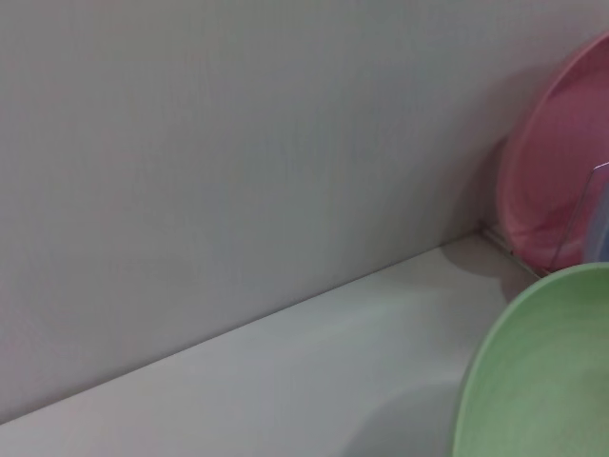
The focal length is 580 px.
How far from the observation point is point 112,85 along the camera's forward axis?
0.290 metres

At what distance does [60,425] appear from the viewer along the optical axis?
388mm

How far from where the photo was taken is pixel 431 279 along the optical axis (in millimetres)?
489

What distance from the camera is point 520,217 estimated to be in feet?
1.487

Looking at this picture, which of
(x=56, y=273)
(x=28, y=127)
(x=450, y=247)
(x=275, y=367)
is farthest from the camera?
(x=450, y=247)

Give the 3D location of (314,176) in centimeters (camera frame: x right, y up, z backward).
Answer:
(1.1, 3.7, -39.6)

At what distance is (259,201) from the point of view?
38.4 centimetres

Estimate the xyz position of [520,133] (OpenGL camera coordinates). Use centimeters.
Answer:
(15.0, 6.6, -39.5)

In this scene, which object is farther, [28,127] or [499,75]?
[499,75]

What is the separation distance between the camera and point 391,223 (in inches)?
18.55

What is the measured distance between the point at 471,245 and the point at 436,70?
19.0 centimetres

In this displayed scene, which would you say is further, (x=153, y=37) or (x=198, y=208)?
(x=198, y=208)

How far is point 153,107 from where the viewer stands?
1.009 ft

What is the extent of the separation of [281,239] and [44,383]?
184mm

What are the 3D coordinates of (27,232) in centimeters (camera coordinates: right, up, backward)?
(-14.6, -0.1, -31.6)

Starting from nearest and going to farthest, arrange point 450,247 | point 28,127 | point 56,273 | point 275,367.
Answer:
point 28,127 < point 56,273 < point 275,367 < point 450,247

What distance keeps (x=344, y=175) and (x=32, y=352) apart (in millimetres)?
235

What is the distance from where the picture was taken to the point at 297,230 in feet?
1.377

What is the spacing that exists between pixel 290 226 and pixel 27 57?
20.4 cm

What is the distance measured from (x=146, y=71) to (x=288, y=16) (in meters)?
0.083

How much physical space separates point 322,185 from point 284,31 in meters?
0.117

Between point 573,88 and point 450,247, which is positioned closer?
point 573,88

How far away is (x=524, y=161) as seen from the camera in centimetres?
44.5
